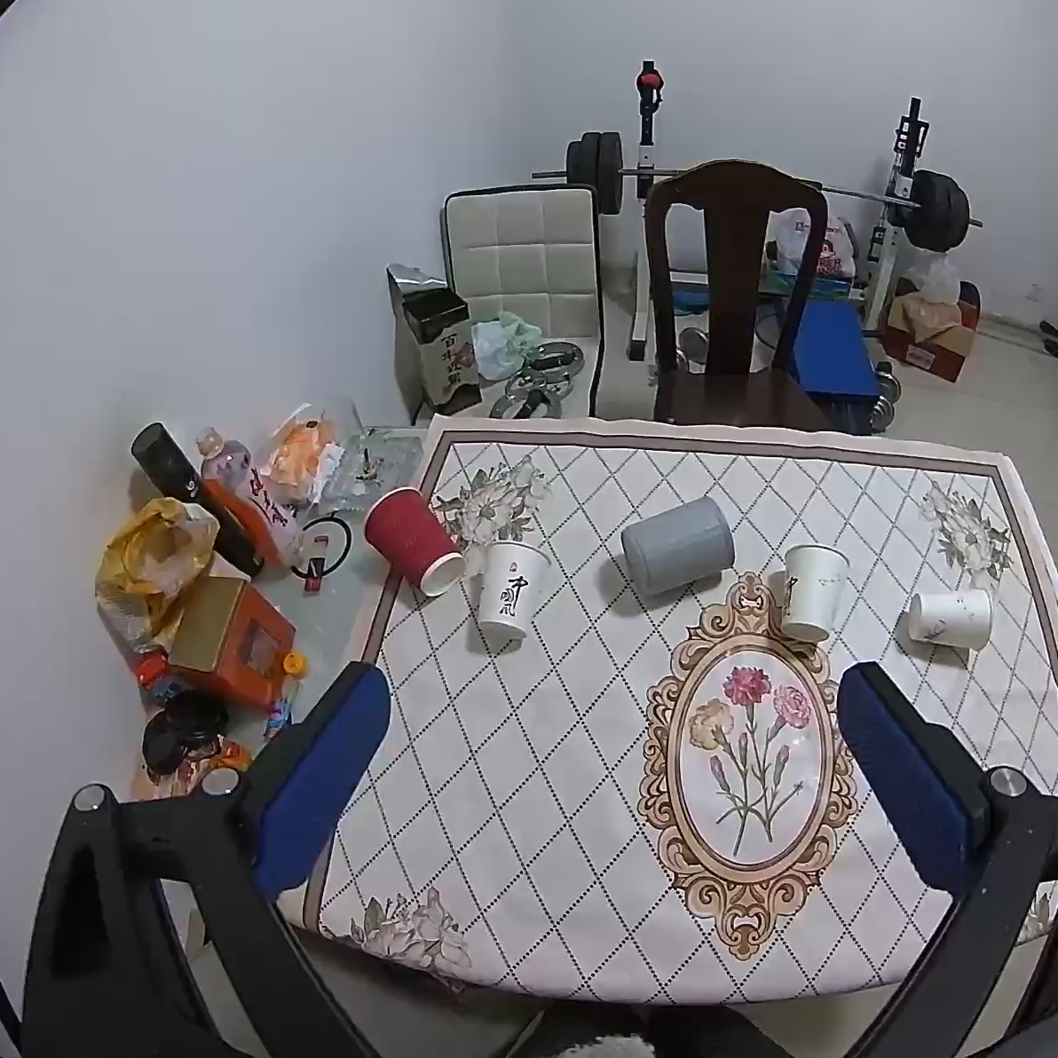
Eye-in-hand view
<question>If a spotlight crossed the photo starting at the right edge, would it light the orange box at (229, 642) after or before lighting the centre?</question>
<answer>after</answer>
<question>If the arm picks up objects in order from the right of the image to the left, which does it grab first, the red cup at (411, 541) or the white cup at (814, 590)?</question>
<answer>the white cup</answer>
<question>If the grey cup at (676, 546) drifted to the left in the image, would it gain clearance from the red cup at (411, 541)?</question>
<answer>no</answer>
